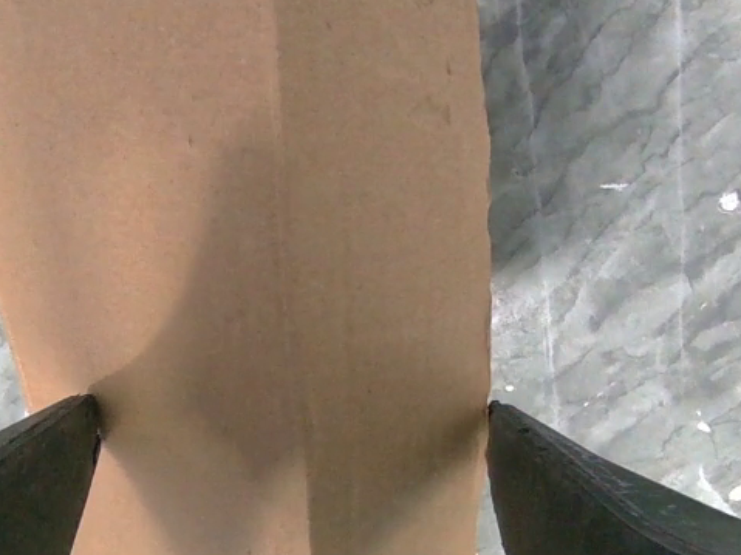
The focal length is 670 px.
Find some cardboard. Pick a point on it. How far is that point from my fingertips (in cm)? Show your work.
Where the fingertips would meet: pixel (289, 413), depth ≈ 14.9 cm
Cardboard: pixel (215, 122), depth ≈ 9.5 cm
Forward = object depth - fingertip depth = 9.5 - 14.9 = -5.4 cm
Right of the fingertips ≈ -0.8 cm
Down from the fingertips ≈ -4.8 cm
Total distance = sqrt(forward^2 + right^2 + down^2) = sqrt((-5.4)^2 + (-0.8)^2 + (-4.8)^2) = 7.3 cm
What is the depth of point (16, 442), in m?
0.112
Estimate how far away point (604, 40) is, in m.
0.154
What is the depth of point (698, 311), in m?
0.181
